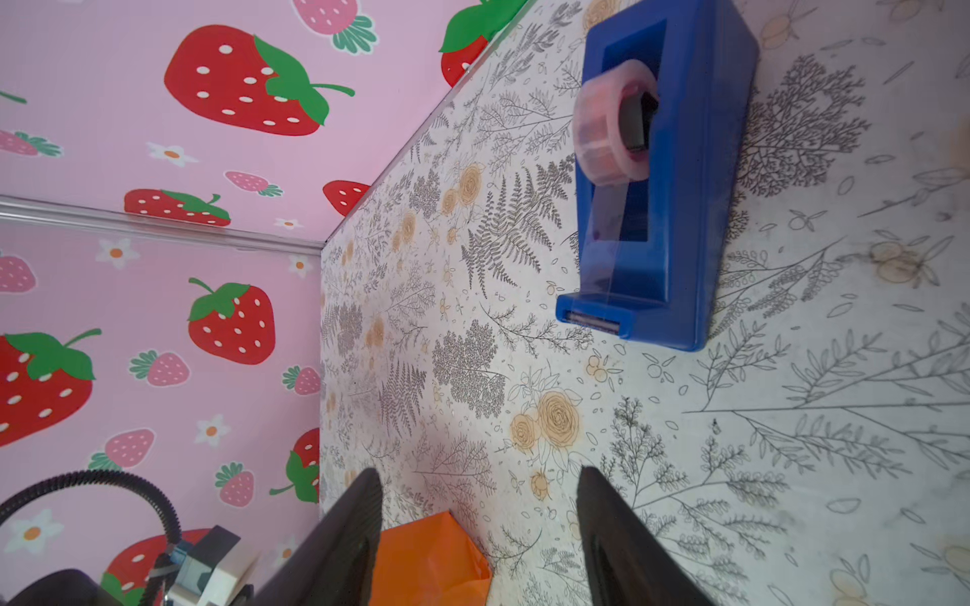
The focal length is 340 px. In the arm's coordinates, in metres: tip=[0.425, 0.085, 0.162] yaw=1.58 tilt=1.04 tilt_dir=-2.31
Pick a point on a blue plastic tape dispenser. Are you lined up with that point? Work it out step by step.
Blue plastic tape dispenser: pixel (671, 210)
Going straight down, the gripper lands at: (697, 426)
Gap right in the picture: about 0.020 m, after correcting for the viewing angle (in raw pixels, the point is left of the landing spot)
Gap up in the picture: about 0.096 m
Picture right, in the arm's axes = (cos(yaw), sin(yaw)) = (cos(1.58), sin(1.58)) = (-0.009, 1.000)
Picture up, in the arm's axes = (-sin(yaw), cos(yaw)) = (-1.000, -0.009)
Move = gap right * picture right + gap up * picture up = 0.020 * (-0.009, 1.000) + 0.096 * (-1.000, -0.009) = (-0.096, 0.019) m
New position = tip + move = (0.425, 0.085) + (-0.096, 0.019) = (0.329, 0.104) m
Length of the move = sqrt((-0.096)^2 + 0.019^2) = 0.098 m
Lined up (within 0.02 m)? 0.098 >= 0.02, so no
